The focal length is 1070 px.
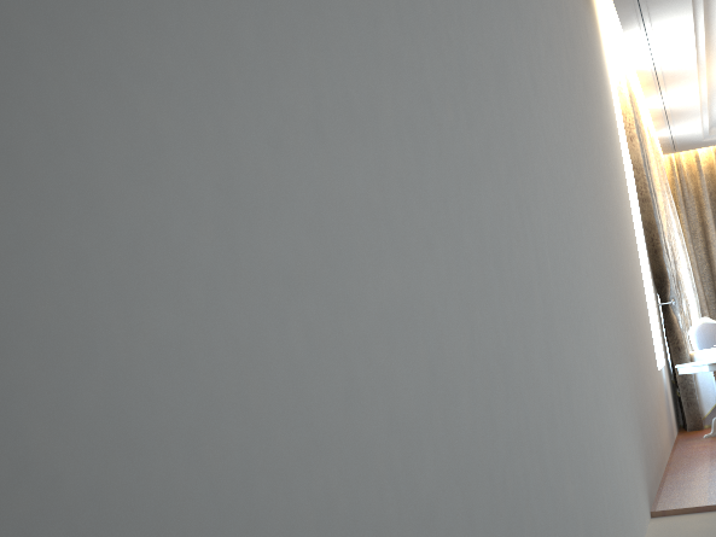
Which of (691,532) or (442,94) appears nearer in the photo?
(442,94)

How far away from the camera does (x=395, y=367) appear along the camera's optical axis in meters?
2.13

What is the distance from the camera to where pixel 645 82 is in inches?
487

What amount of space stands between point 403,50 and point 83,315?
1628 millimetres

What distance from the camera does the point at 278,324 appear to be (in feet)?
5.30

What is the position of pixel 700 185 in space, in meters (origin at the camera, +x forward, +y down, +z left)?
(17.54, -1.39, -5.76)

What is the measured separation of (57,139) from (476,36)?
2.64 meters

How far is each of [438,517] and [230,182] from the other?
1.03 meters

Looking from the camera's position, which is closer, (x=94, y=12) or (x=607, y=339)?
(x=94, y=12)

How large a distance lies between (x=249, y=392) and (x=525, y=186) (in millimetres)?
2788

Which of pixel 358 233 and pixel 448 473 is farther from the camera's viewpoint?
pixel 448 473

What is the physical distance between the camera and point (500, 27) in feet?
13.6

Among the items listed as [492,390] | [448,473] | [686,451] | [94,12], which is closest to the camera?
[94,12]

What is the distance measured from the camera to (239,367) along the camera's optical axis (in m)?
1.47

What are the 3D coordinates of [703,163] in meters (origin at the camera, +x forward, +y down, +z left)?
(17.75, -1.78, -5.87)

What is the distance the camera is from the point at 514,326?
3421 mm

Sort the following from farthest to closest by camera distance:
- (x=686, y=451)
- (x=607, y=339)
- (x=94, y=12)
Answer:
1. (x=686, y=451)
2. (x=607, y=339)
3. (x=94, y=12)

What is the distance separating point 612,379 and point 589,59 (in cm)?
329

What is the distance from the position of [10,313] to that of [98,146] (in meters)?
0.26

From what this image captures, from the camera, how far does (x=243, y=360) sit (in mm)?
1483

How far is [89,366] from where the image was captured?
1137 millimetres

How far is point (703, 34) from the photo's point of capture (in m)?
10.8

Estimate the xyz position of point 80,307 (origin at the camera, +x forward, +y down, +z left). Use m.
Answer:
(1.14, 0.04, 0.28)
